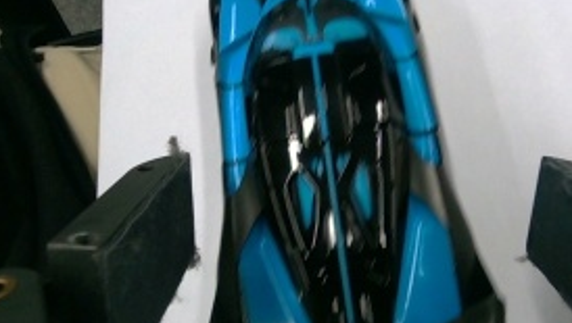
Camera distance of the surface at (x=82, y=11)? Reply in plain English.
Judging by eye, the surface at (x=82, y=11) is 1.104 m from the camera.

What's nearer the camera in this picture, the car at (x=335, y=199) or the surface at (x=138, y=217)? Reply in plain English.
Measured from the camera, the closer of the car at (x=335, y=199) and the surface at (x=138, y=217) is the surface at (x=138, y=217).

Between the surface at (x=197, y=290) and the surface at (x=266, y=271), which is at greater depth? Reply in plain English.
Comparing the surface at (x=266, y=271) and the surface at (x=197, y=290), the more distant object is the surface at (x=197, y=290).

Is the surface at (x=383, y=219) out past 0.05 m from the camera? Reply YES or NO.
YES

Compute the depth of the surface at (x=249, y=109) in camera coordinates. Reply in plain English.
The surface at (x=249, y=109) has a depth from the camera of 0.133 m.

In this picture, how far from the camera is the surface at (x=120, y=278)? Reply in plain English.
From where the picture was taken, the surface at (x=120, y=278) is about 0.067 m away.

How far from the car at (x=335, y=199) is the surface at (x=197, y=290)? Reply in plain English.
The straight-line distance between the surface at (x=197, y=290) and the car at (x=335, y=199) is 0.059 m.

